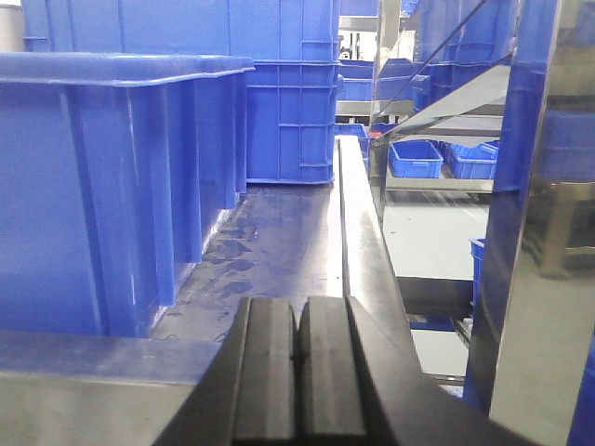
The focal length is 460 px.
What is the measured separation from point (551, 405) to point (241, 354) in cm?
19.8

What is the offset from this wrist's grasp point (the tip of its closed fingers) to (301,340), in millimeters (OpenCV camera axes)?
(1, -1, -21)

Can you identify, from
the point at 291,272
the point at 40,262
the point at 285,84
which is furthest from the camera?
the point at 285,84

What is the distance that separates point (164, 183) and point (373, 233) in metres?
0.228

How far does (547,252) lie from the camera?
8.48 inches

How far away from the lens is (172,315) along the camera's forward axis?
1.066 feet

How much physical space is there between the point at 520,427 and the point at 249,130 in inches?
19.96

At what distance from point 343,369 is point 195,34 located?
587 mm

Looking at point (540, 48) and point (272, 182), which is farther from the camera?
point (272, 182)

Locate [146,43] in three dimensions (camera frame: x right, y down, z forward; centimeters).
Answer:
(-19.6, -21.4, 60.7)

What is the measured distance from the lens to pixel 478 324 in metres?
0.248

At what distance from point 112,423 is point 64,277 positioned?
0.087m

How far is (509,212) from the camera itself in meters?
0.224

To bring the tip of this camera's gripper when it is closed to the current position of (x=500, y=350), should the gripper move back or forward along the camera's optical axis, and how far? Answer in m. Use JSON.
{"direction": "forward", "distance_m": 0.087}

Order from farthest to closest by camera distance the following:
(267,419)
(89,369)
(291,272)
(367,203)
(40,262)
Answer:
(367,203) > (291,272) > (40,262) > (89,369) > (267,419)

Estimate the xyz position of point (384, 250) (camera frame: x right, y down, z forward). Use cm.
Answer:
(7.7, 3.9, 40.6)

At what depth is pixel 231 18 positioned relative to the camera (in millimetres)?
589

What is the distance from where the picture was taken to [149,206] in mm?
272

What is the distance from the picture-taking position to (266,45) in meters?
0.595

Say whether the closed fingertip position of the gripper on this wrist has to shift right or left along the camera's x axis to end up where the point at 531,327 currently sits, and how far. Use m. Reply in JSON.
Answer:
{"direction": "right", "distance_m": 0.102}

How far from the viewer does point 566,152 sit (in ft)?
0.674

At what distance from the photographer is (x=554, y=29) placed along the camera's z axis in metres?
0.185

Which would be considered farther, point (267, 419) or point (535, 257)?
point (535, 257)

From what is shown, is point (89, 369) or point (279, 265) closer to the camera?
point (89, 369)

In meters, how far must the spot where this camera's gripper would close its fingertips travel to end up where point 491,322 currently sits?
0.132

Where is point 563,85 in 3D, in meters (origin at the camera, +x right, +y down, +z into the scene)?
(0.110, -0.050, 0.192)

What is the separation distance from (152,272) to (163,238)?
2.3 centimetres
